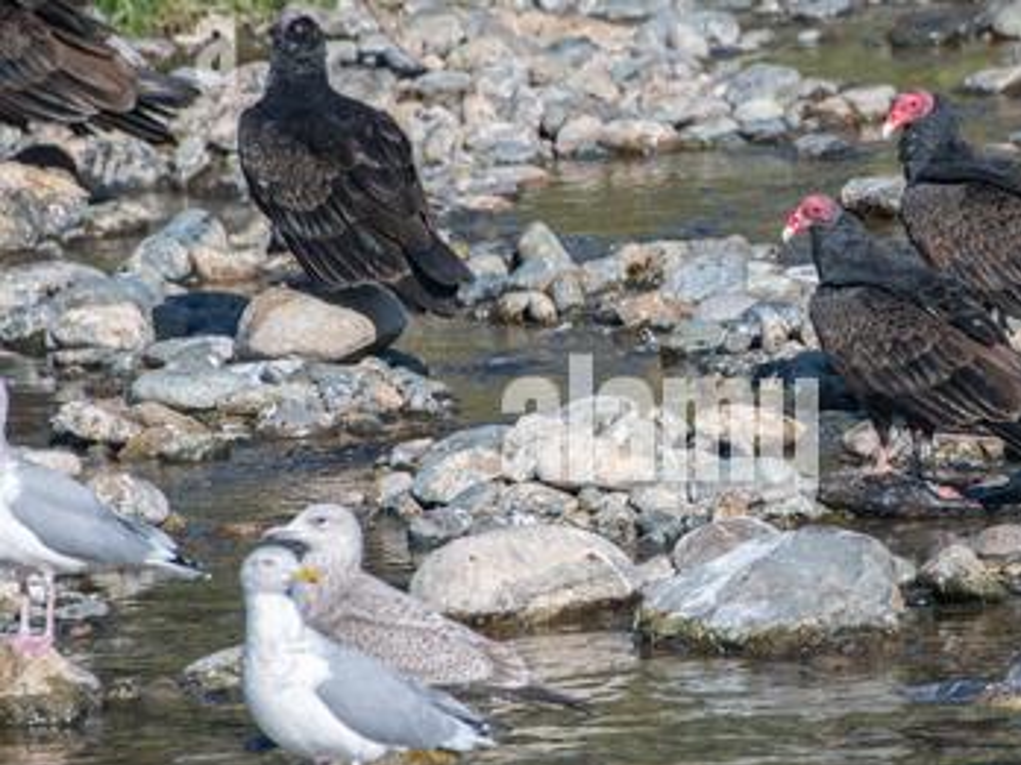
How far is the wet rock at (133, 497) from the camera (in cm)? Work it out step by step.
Edge pixels: (87, 478), (171, 511)
True span ≈ 37.8 cm
Span in the image = √((171 - 87)² + (511 - 478)²) = 90 px
Focal length ≈ 3160 px
Depth = focal length · true span / span in the image = 3160 · 37.8 / 90 = 1327.2 cm
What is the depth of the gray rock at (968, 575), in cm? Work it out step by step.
Edge pixels: (917, 577), (1005, 577)
True span ≈ 32.7 cm
Span in the image = 1005 - 917 = 88 px
Depth = focal length · true span / span in the image = 3160 · 32.7 / 88 = 1174.2 cm
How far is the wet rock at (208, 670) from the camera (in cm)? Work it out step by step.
Edge pixels: (181, 675), (241, 675)
True span ≈ 21.1 cm
Span in the image = 241 - 181 = 60 px
Depth = focal length · true span / span in the image = 3160 · 21.1 / 60 = 1111.3 cm
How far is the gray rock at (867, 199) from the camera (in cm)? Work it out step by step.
Edge pixels: (839, 194), (901, 196)
True span ≈ 37.1 cm
Span in the image = √((901 - 839)² + (196 - 194)²) = 62 px
Depth = focal length · true span / span in the image = 3160 · 37.1 / 62 = 1890.9 cm
